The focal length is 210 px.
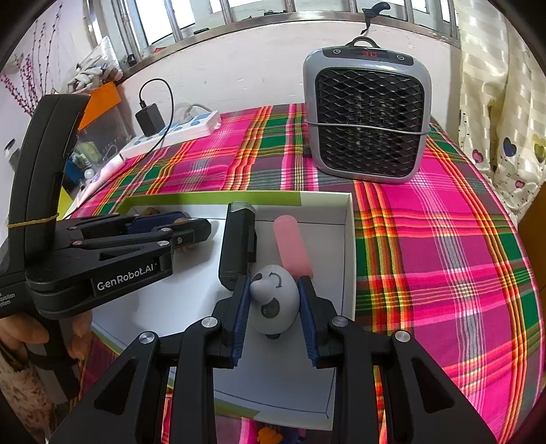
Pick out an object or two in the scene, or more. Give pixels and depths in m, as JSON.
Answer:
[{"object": "pink clip", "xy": [292, 246], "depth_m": 0.136}, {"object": "grey egg-shaped toy", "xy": [273, 302], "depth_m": 0.106}, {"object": "grey fan heater", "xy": [367, 114], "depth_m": 0.141}]

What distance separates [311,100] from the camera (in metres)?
0.15

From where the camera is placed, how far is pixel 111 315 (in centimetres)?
14.5

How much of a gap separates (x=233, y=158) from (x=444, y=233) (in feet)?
0.86

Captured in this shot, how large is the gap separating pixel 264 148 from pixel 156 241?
0.21 meters

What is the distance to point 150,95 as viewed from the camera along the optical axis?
42.7 cm

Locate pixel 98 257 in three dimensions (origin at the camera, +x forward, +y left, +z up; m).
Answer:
(0.074, 0.083, -0.013)

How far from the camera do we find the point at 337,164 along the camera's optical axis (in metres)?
0.19

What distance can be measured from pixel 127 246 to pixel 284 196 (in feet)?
0.37

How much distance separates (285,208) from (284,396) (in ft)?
0.45

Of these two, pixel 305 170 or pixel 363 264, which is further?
pixel 305 170

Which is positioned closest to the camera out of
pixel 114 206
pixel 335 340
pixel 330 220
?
pixel 335 340

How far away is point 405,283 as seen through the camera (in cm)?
12.5

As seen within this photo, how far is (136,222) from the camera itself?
0.15 metres

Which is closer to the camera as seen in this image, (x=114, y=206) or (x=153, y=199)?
(x=153, y=199)

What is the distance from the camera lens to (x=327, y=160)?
18.7 cm

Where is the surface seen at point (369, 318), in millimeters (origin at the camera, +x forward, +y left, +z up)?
(118, -64, -58)

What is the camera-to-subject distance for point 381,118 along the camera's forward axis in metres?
0.14
